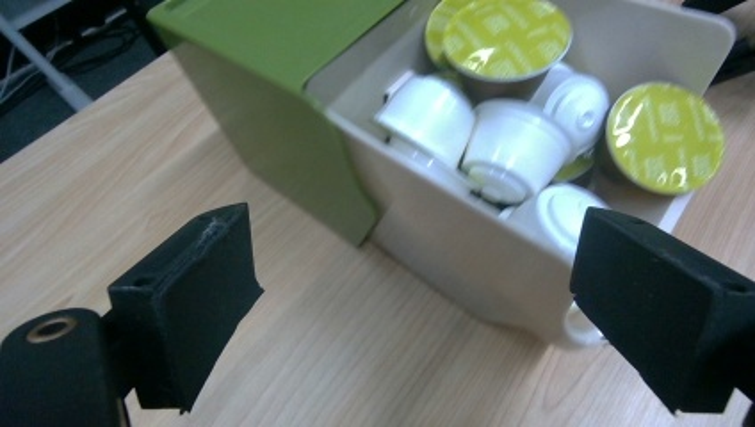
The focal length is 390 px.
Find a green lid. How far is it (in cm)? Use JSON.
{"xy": [665, 134], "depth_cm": 17.5}
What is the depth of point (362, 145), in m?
0.150
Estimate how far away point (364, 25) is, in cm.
16.4
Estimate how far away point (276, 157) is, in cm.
22.7
